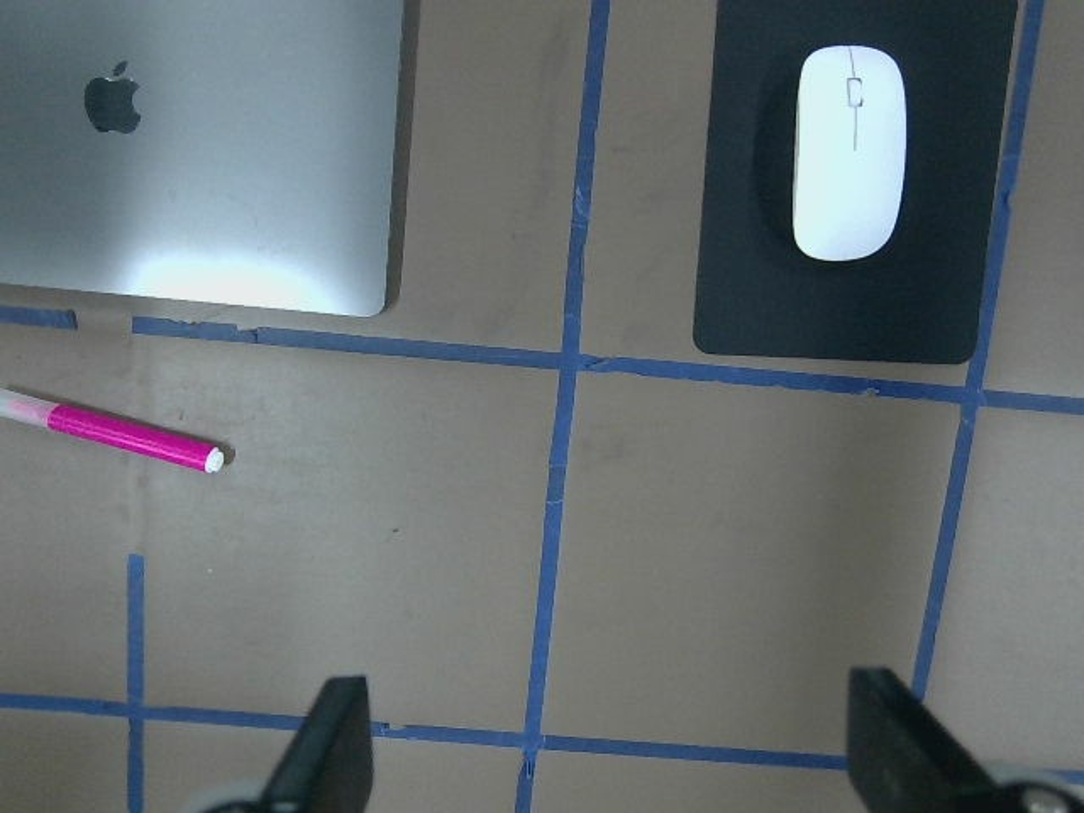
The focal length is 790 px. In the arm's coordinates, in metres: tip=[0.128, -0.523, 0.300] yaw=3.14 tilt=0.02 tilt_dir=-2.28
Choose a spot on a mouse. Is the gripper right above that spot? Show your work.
Mouse: at (852, 100)
Spot straight below the gripper: (560, 455)
Gap right in the picture ≈ 0.158 m
Gap up in the picture ≈ 0.191 m
Picture right, in the arm's axes = (cos(yaw), sin(yaw)) = (cos(3.14), sin(3.14)) = (-1.000, 0.002)
Picture up, in the arm's axes = (-sin(yaw), cos(yaw)) = (-0.002, -1.000)
Move = gap right · picture right + gap up · picture up = 0.158 · (-1.000, 0.002) + 0.191 · (-0.002, -1.000) = (-0.158, -0.191) m
Goal = tip + move = (0.128, -0.523) + (-0.158, -0.191) = (-0.030, -0.714) m
Length of the move = √((-0.158)² + (-0.191)²) = 0.248 m
Lined up (within 0.02 m)? 0.248 ≥ 0.02, so no
